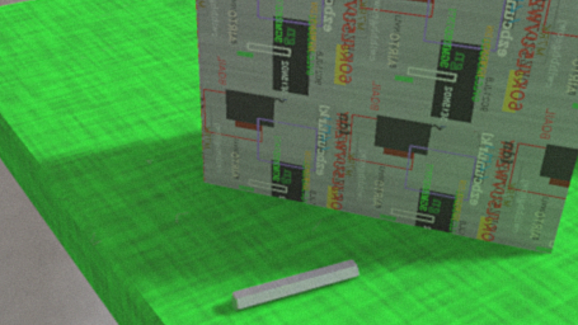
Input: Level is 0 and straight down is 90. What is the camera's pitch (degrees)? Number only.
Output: 32
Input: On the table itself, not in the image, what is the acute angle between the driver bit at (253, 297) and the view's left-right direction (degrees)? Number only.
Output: 25
